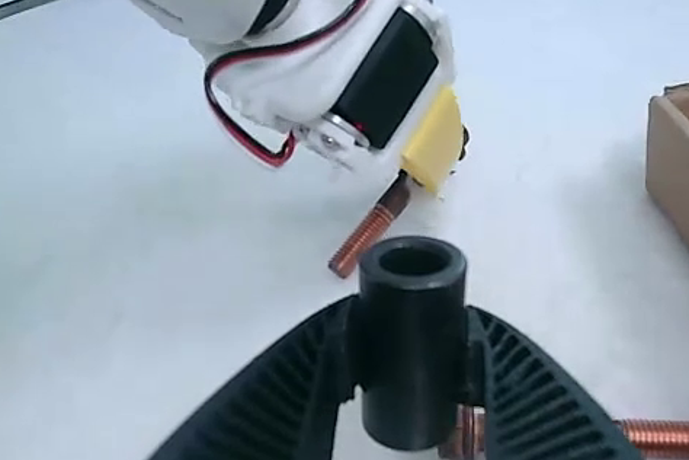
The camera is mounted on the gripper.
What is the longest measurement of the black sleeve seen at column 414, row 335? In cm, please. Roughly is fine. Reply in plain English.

That's around 4 centimeters.

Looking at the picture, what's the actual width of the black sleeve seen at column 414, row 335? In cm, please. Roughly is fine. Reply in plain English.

Maybe 2 centimeters.

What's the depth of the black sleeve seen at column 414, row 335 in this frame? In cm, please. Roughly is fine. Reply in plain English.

12 centimeters.

